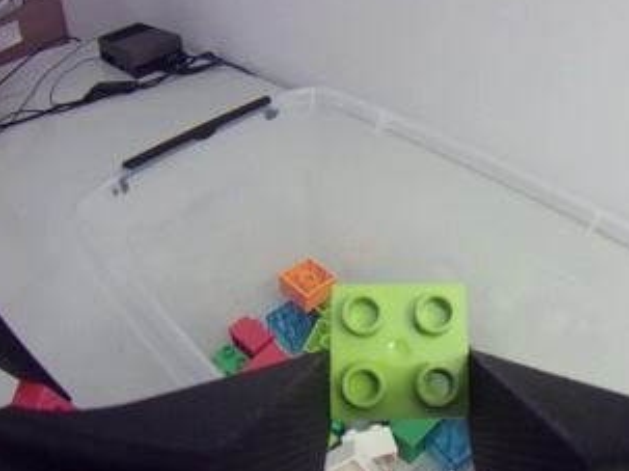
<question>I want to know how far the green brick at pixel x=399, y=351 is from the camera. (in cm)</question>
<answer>10</answer>
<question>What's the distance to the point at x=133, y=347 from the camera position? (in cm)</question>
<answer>38</answer>
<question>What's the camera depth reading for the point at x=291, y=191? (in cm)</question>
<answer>34</answer>
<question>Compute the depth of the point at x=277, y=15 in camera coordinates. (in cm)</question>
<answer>70</answer>
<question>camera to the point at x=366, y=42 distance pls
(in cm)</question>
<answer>59</answer>
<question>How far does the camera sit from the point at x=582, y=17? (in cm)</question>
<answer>36</answer>
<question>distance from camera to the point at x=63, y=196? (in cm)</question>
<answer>56</answer>
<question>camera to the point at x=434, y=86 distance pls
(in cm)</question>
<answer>54</answer>
